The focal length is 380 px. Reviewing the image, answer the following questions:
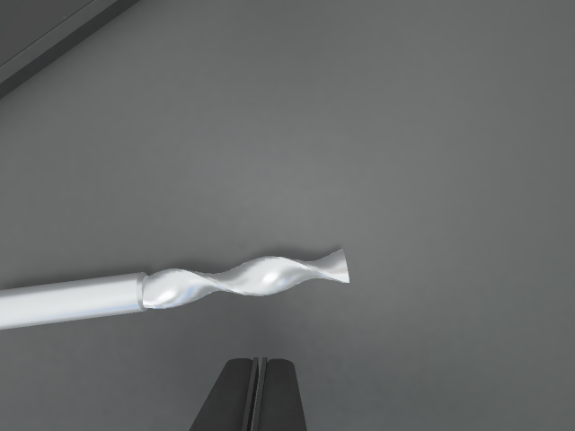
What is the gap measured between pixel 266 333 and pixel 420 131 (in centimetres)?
6.7

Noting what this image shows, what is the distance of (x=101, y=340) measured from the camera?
4.02 inches

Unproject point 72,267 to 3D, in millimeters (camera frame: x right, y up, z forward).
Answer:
(-55, -13, 100)

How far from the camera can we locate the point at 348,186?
98 millimetres

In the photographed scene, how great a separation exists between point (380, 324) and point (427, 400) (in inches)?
1.02

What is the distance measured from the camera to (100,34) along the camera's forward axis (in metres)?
0.094

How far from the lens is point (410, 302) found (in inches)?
3.99

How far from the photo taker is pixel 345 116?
3.78 inches

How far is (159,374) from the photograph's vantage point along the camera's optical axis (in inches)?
4.07

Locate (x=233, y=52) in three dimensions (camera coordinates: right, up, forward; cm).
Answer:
(-1.3, 4.0, 9.4)

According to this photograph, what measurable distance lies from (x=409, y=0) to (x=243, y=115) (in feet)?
0.163

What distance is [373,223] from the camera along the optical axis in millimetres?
99

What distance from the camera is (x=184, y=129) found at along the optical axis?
0.096m

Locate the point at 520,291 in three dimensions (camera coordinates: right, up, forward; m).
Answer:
(0.063, -0.021, 0.101)

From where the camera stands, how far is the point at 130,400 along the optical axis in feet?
0.342

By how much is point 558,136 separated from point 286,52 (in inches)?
2.89

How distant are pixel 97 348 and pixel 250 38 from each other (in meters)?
0.089
